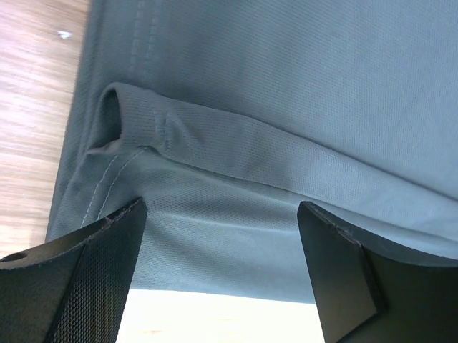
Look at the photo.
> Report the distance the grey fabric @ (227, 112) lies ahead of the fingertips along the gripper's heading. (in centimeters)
Approximately 3.0 cm
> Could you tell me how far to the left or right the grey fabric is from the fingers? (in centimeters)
Right by 0.3 cm
